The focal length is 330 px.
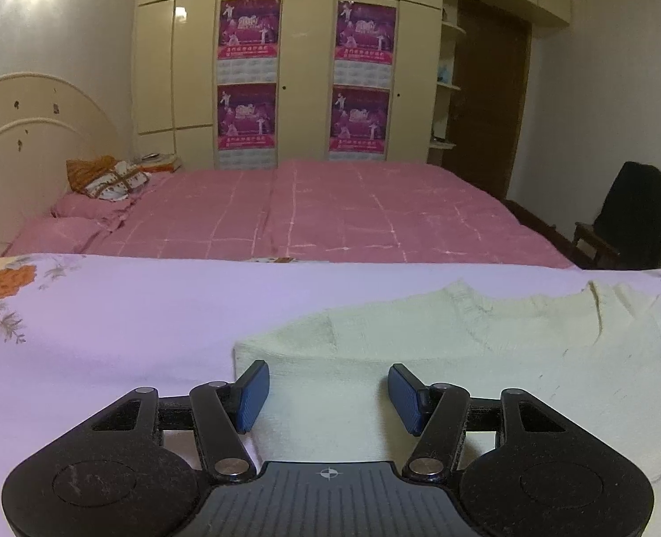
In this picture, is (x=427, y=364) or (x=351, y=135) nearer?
(x=427, y=364)

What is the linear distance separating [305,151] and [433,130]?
1293 mm

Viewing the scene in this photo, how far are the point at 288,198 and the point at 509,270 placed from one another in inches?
39.52

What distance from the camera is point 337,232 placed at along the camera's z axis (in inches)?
37.16

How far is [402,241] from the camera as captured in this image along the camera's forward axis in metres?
0.928

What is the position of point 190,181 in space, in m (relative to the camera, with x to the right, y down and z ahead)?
(-0.697, -0.448, 1.540)

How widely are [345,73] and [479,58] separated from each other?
1522mm

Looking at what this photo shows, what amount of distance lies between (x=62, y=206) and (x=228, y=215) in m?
0.768

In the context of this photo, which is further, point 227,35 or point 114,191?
point 227,35

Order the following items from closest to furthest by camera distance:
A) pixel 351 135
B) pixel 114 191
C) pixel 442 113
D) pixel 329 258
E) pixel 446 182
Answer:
pixel 329 258 → pixel 114 191 → pixel 446 182 → pixel 351 135 → pixel 442 113

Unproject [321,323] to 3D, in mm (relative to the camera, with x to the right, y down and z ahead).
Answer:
(-4, 26, 158)

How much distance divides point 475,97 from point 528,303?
321.9cm

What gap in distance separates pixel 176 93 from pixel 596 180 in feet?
10.805

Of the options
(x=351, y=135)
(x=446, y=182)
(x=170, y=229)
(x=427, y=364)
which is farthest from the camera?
(x=351, y=135)

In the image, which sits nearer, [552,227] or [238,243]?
[238,243]

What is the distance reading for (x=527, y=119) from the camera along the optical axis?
2.819m

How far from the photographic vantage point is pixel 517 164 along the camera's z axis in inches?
121.37

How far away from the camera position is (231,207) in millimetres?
1220

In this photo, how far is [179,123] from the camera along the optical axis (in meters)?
1.945

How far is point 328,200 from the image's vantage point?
117.5 centimetres

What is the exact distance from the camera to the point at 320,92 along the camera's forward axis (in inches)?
80.04

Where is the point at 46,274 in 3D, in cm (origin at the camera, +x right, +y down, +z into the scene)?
(-22.1, -0.1, 19.0)

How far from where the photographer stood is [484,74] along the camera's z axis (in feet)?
8.345
